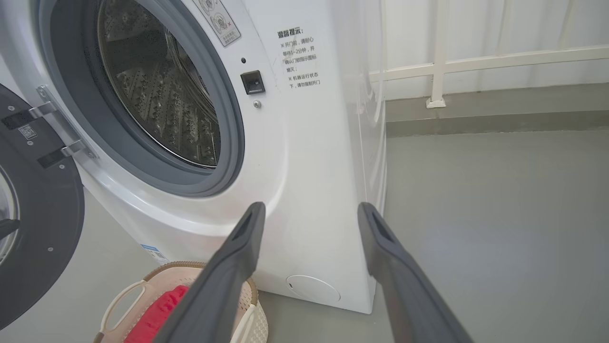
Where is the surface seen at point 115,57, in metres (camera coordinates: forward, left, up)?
(0.416, 0.341, 0.205)

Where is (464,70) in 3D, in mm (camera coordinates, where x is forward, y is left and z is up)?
(778, -556, 337)

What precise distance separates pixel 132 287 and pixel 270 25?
0.53 m

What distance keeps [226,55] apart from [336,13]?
113 mm

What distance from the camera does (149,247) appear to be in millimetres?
554

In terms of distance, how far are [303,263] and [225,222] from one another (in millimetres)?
150

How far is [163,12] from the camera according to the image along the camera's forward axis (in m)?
0.21

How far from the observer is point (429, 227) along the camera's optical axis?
1.818 ft

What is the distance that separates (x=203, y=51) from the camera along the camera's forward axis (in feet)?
0.74

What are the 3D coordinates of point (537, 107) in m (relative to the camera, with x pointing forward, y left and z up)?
(0.718, -0.764, 0.199)

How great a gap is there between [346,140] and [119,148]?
38.9 cm

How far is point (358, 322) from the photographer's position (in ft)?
1.39

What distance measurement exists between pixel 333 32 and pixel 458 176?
66.7 centimetres

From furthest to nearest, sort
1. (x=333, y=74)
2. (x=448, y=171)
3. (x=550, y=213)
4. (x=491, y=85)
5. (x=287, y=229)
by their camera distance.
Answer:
1. (x=491, y=85)
2. (x=448, y=171)
3. (x=550, y=213)
4. (x=287, y=229)
5. (x=333, y=74)

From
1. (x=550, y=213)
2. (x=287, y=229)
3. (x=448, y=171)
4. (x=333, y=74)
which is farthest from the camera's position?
(x=448, y=171)

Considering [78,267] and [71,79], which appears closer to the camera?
[71,79]

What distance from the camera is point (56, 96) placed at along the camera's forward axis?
347mm

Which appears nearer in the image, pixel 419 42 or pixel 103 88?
pixel 103 88

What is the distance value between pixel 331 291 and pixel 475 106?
0.82 m

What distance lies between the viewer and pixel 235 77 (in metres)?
0.23

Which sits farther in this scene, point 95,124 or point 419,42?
point 419,42

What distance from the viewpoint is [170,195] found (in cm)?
41.1

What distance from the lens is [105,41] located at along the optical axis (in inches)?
14.12
